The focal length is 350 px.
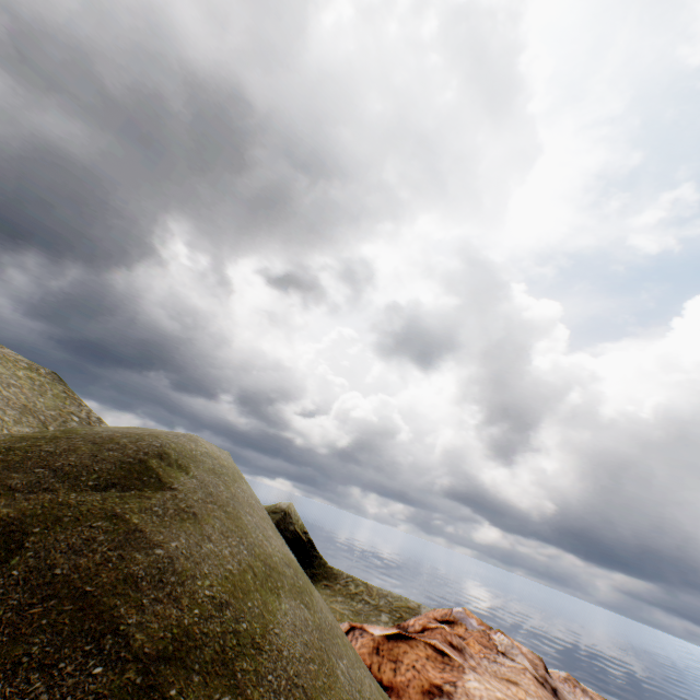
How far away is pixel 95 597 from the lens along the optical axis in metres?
4.56

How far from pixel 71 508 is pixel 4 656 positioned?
2336 millimetres

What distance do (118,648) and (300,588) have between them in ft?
14.2

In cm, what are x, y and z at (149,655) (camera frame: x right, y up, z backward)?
(-246, -375, -429)

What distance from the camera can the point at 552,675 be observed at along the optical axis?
89.2 feet

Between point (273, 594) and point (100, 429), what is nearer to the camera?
point (273, 594)

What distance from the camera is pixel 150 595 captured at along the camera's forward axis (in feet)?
16.2

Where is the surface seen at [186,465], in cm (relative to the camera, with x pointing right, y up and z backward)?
(-376, -266, -805)

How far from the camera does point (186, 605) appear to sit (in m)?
5.09

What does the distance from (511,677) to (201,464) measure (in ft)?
59.2

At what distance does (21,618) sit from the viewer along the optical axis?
13.5ft

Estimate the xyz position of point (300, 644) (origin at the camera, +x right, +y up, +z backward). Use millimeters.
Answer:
(-875, -5185, -6156)

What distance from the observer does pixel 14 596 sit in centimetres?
430

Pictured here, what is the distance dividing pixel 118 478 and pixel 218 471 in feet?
8.49

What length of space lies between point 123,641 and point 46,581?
52.4 inches

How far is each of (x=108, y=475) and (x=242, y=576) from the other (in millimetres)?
3260

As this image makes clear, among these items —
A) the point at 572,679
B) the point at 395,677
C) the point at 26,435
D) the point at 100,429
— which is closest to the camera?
the point at 26,435

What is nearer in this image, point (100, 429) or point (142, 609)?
point (142, 609)

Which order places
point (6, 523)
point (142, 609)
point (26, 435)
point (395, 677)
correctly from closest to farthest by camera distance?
1. point (142, 609)
2. point (6, 523)
3. point (26, 435)
4. point (395, 677)

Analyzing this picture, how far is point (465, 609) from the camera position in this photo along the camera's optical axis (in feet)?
72.2

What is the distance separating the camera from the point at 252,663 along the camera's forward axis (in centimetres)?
507

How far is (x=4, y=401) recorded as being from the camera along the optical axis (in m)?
26.9

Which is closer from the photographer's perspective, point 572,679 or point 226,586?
point 226,586
